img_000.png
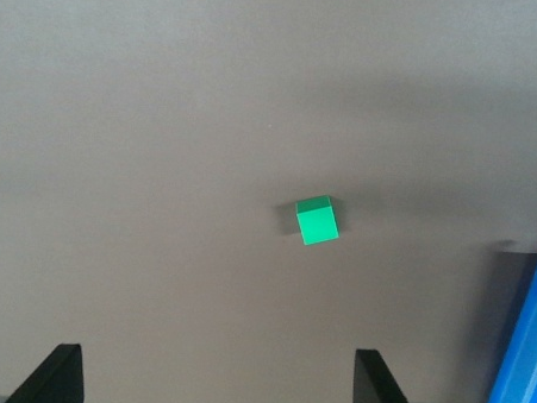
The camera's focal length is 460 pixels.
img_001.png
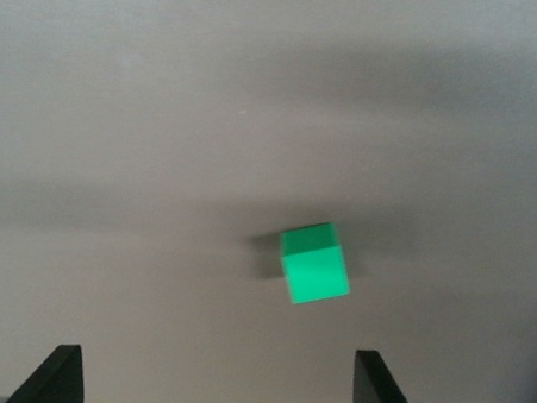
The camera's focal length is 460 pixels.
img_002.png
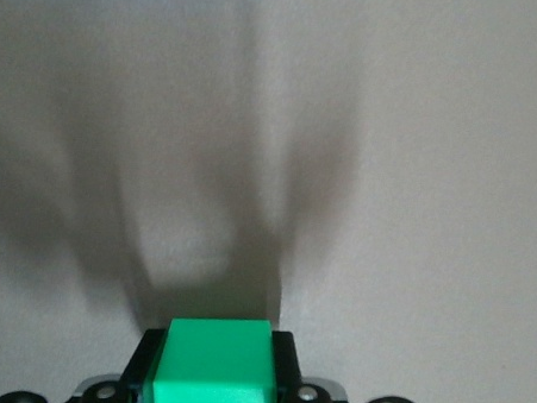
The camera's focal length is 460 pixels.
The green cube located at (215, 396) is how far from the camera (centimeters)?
12.0 cm
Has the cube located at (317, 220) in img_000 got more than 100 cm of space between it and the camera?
no
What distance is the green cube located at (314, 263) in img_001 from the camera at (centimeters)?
27.1 cm
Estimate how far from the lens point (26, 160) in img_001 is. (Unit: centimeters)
27.9 cm
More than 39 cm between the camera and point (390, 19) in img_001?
no
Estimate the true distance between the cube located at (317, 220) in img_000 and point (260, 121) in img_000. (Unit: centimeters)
11.1 cm
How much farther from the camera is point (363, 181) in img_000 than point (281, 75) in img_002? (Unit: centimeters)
33.3 cm
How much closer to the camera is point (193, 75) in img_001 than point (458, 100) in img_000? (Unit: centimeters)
18.3 cm
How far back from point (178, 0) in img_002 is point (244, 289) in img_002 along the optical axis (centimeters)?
3.1 cm
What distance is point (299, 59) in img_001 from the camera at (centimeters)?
26.0 cm
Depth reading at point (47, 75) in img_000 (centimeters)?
43.3 cm
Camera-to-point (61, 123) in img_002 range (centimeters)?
13.6 cm
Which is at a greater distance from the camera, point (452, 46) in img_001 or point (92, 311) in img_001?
point (92, 311) in img_001
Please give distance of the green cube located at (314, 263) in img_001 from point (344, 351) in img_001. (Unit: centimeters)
10.1 cm
